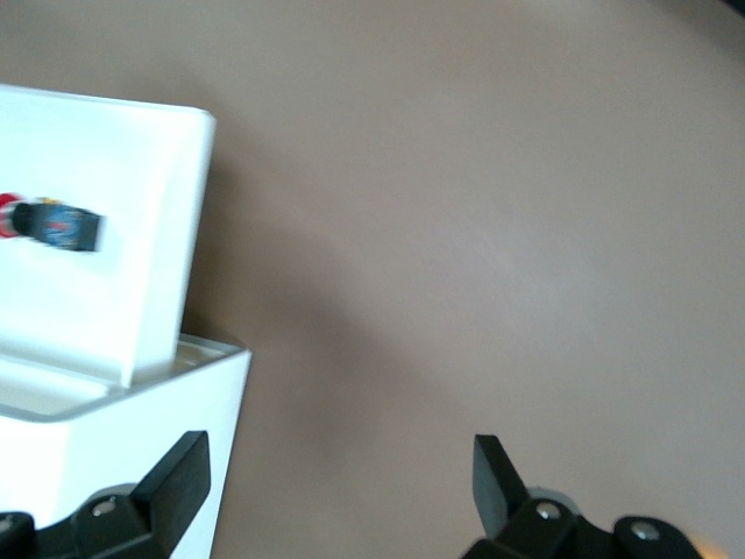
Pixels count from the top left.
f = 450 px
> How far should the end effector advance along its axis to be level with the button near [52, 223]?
211 millimetres
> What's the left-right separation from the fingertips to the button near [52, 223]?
248 millimetres left
